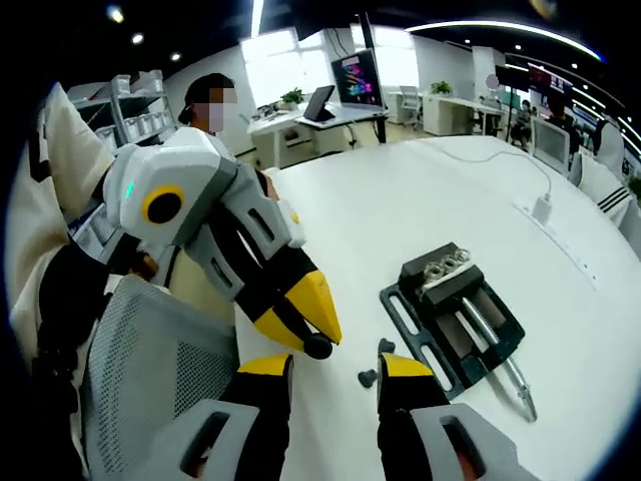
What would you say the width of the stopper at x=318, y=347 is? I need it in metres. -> 0.017m
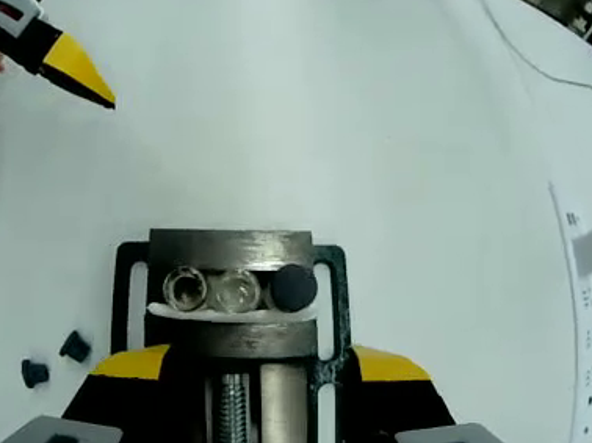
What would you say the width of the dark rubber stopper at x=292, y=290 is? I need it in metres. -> 0.018m
